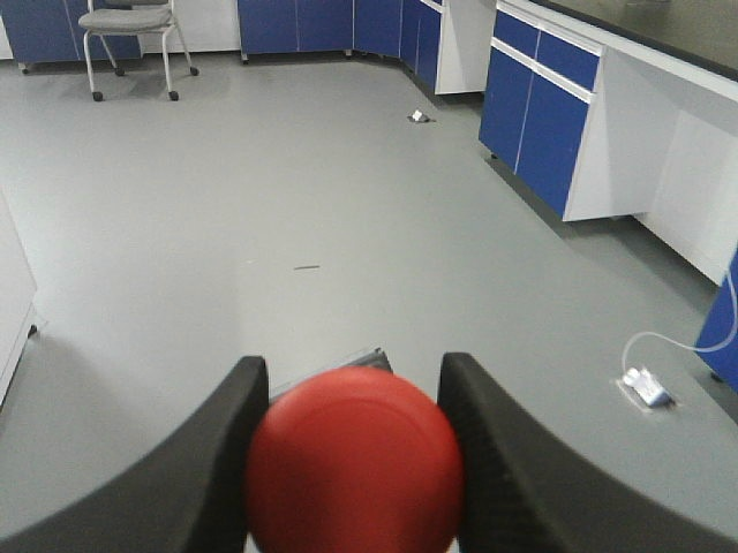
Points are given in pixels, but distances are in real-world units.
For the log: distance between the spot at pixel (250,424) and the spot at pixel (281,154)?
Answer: 2.66m
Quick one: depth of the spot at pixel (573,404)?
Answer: 1.43m
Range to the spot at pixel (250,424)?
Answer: 0.10m
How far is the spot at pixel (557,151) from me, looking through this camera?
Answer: 2.04m
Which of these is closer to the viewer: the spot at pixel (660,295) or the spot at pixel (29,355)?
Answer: the spot at pixel (29,355)
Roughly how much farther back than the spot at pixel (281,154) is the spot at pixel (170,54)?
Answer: 1.52m
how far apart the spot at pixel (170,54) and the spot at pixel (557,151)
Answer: 3.20m
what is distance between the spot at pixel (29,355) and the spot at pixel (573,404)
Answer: 1.44m
